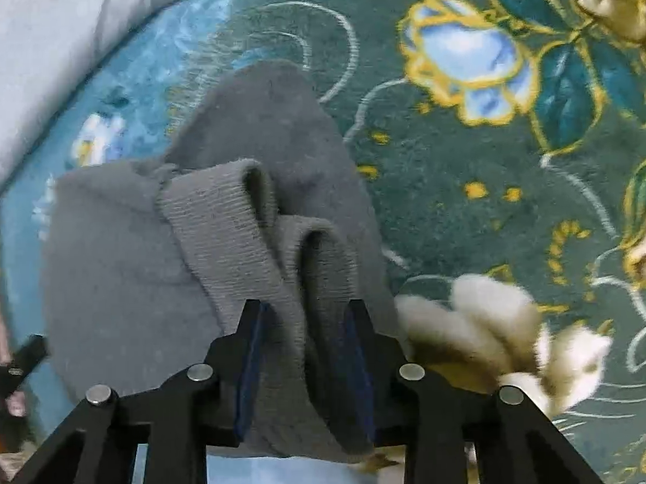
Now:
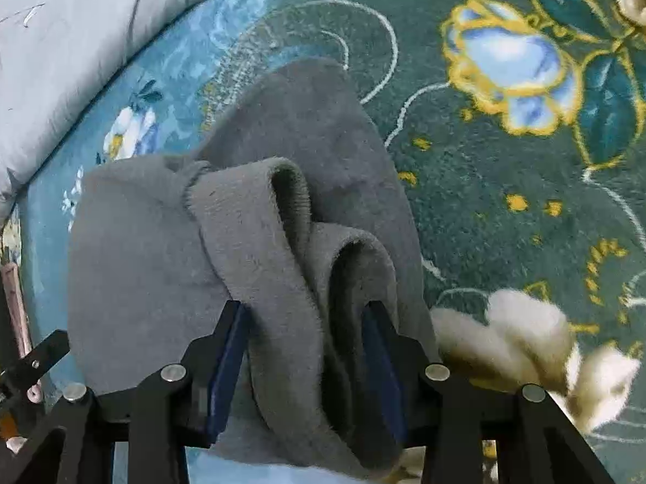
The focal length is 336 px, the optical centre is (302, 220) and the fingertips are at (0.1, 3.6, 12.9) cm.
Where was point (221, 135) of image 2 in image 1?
[185, 139]
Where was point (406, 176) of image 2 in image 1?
[365, 169]
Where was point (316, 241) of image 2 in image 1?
[281, 235]
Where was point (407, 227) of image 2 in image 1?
[367, 218]
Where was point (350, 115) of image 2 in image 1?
[309, 114]
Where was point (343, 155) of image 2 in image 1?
[303, 152]
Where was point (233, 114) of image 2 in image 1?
[196, 118]
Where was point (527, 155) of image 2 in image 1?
[485, 144]
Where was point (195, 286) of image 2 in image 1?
[172, 286]
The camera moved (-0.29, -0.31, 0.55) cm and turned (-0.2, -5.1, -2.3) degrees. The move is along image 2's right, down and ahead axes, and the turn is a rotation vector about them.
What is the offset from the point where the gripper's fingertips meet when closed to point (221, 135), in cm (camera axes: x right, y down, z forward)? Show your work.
In image 1: (185, 139)
Lens distortion: small
Without the rotation = (185, 139) rotated by (0.2, 5.1, 2.3) degrees = (221, 136)
Parallax in y = 136 − 135 = 1 px, too small to triangulate
Estimated depth ≈ 15.1 cm
Right of the camera ≈ -3.8 cm
Down from the camera ≈ -4.0 cm
From the fingertips = (right, down, depth) − fingertips = (-3.8, -4.0, 15.1) − (0.1, 3.6, 12.9) = (-3.9, -7.6, 2.2) cm
Between the fingers? no
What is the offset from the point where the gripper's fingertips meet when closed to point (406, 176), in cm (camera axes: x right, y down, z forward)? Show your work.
In image 1: (365, 169)
Lens distortion: small
Without the rotation = (365, 169) rotated by (0.2, 5.1, 2.3) degrees = (399, 170)
Parallax in x = 399 − 406 = -7 px, too small to triangulate
Estimated depth ≈ 16.3 cm
Right of the camera ≈ 5.3 cm
Down from the camera ≈ -2.2 cm
From the fingertips = (right, down, depth) − fingertips = (5.3, -2.2, 16.3) − (0.1, 3.6, 12.9) = (5.2, -5.8, 3.4) cm
Between the fingers? no
